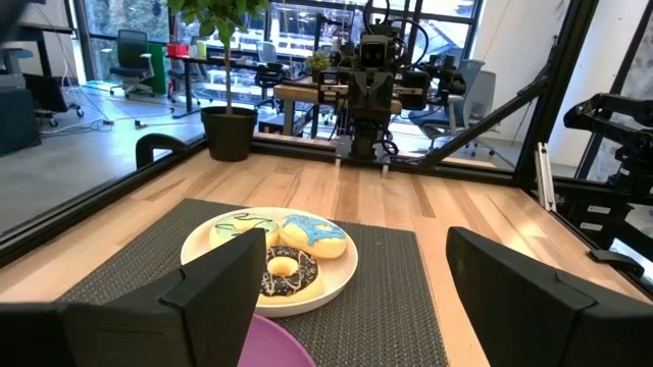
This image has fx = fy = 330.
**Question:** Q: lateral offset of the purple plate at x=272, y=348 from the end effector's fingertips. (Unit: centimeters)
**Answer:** Roughly 5.4 centimeters left.

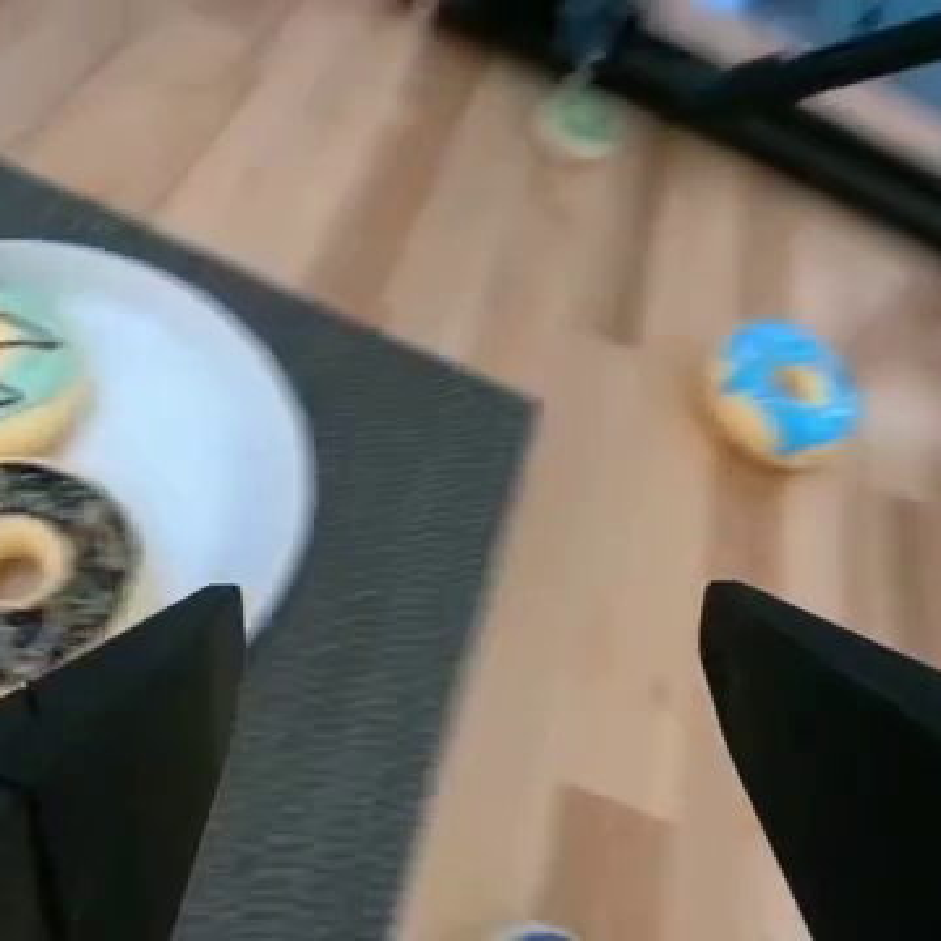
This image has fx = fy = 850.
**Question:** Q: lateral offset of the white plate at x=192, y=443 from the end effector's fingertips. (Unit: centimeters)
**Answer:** Roughly 9.3 centimeters left.

